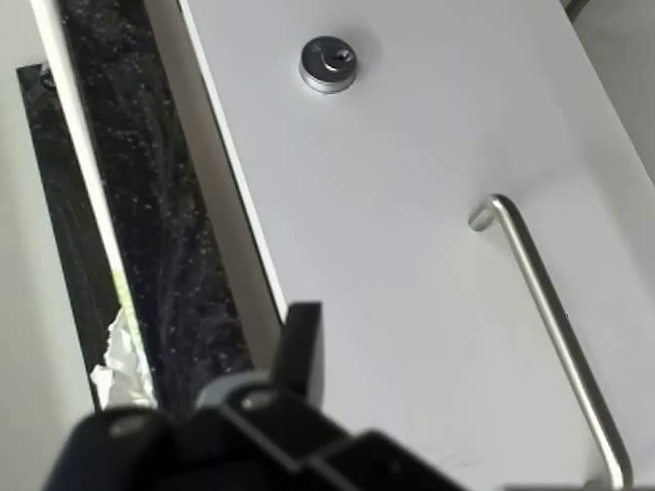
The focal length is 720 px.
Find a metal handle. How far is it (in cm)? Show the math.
Position in the image: (494, 207)
Endpoints: (484, 199), (631, 474)
Size in the image = √((631 - 484)² + (474 - 199)²) = 312 px
Physical size ≈ 9.9 cm
Depth = focal length · physical size / size in the image = 720 · 9.9 / 312 = 22.8 cm
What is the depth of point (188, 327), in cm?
28.5
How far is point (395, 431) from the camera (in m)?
0.241
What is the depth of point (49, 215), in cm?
91.1
